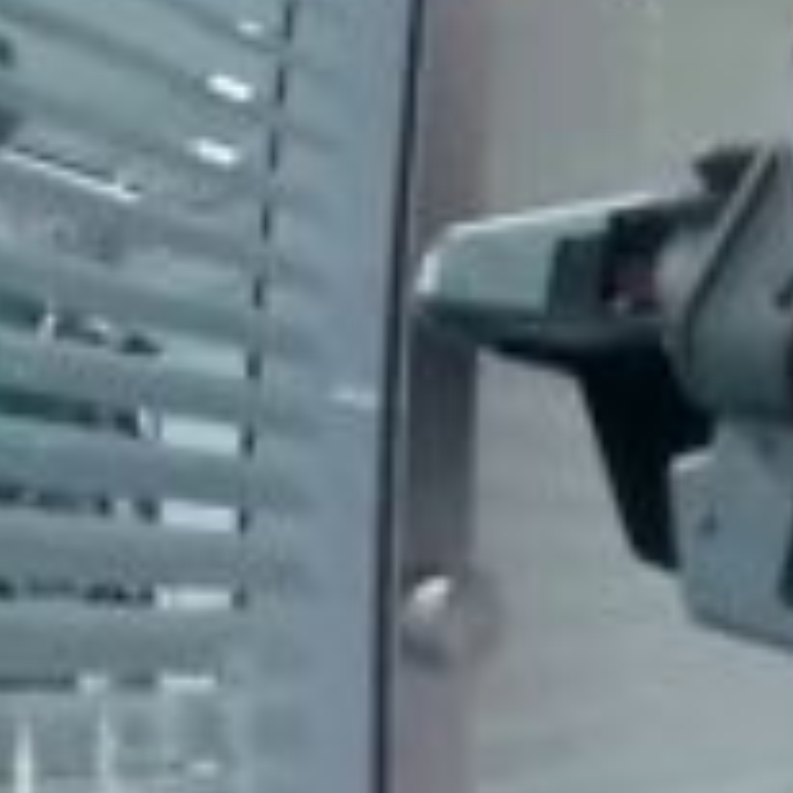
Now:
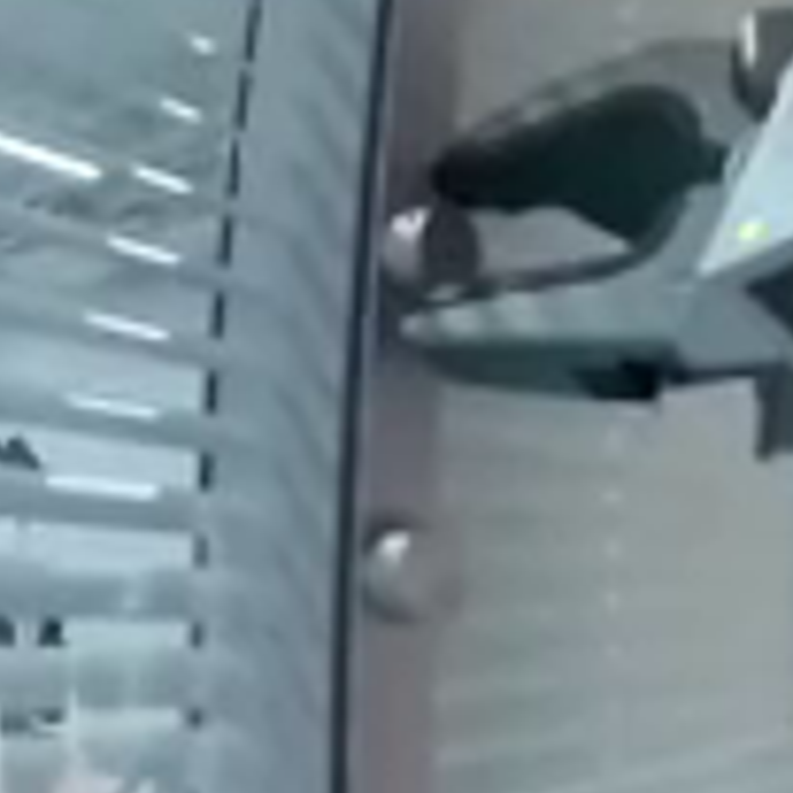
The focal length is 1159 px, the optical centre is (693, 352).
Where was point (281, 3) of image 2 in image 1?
[310, 49]
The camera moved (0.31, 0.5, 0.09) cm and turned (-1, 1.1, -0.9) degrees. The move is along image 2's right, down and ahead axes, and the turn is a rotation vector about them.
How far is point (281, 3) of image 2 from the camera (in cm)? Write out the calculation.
Match in image 1: (310, 49)
Lens distortion: too large to triangulate
Depth by eye ~ 34.9 cm
